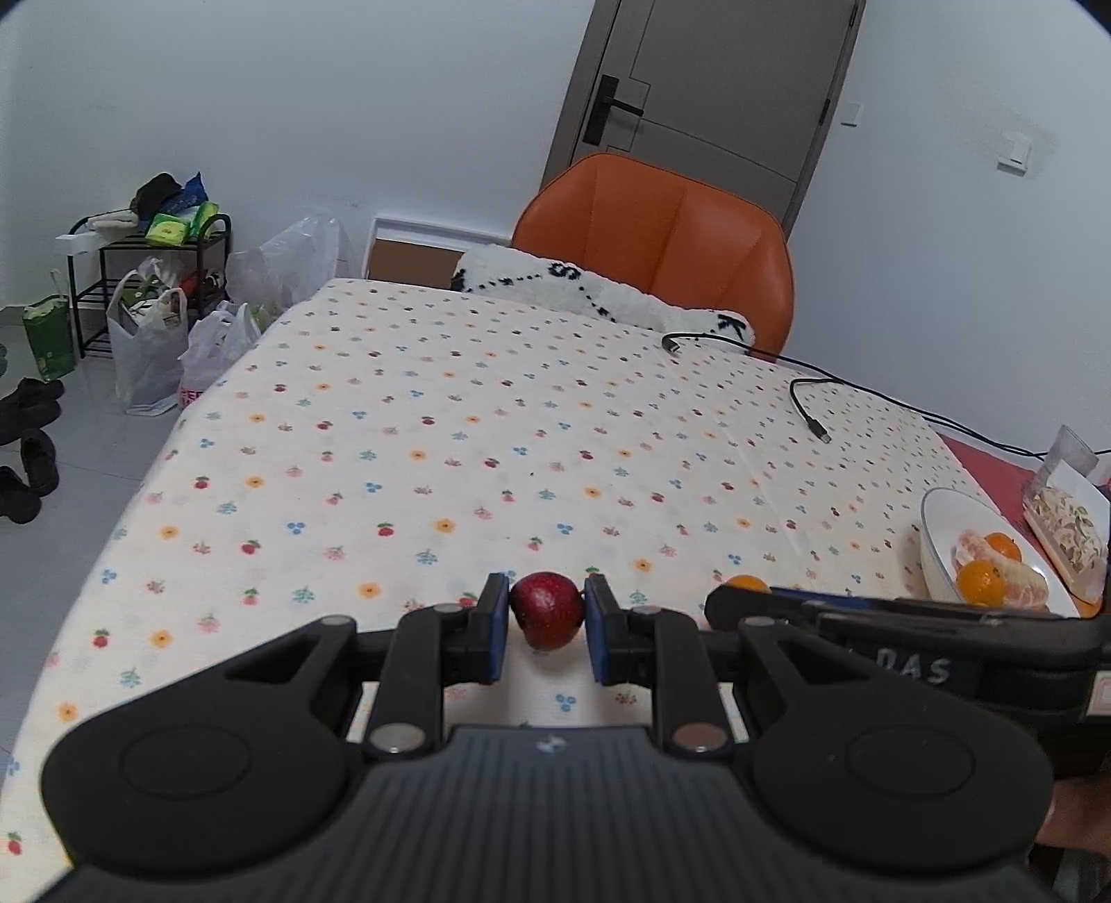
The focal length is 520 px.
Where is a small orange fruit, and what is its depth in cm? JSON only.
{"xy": [981, 587], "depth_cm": 23.2}
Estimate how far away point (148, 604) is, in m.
0.139
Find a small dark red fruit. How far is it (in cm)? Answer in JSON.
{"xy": [546, 603], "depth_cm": 14.4}
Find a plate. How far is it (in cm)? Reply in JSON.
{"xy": [950, 512], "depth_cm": 30.0}
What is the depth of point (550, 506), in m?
0.244
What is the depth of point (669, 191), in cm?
80.3
